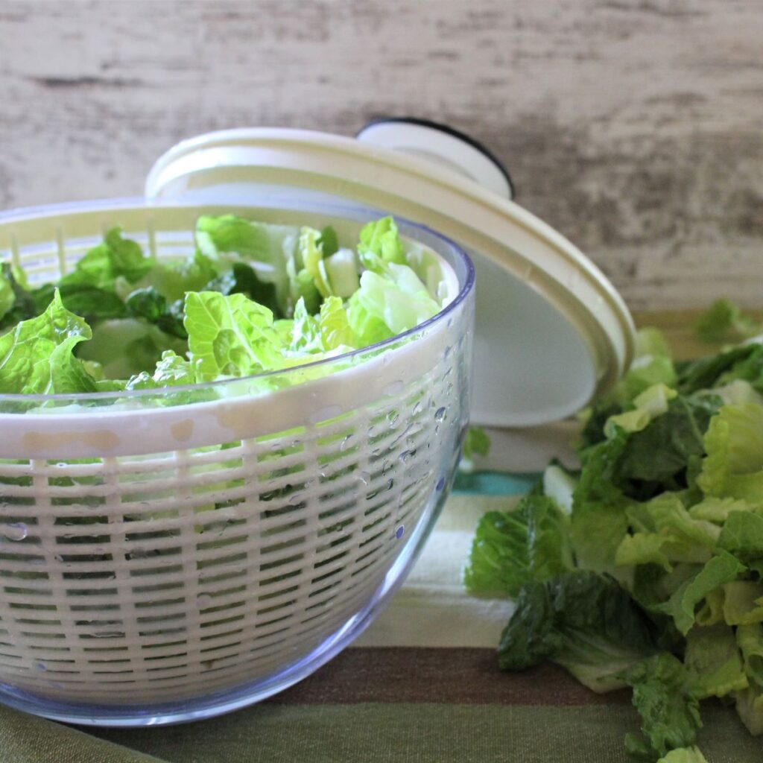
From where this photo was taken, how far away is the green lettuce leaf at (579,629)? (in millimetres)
Close to 587 millimetres.
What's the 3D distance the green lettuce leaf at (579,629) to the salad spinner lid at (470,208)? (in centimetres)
Just about 20.2 centimetres.
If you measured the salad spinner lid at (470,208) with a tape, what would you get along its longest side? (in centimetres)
Somewhere around 23.8 centimetres.
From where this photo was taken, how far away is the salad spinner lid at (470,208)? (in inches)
Close to 24.5 inches.
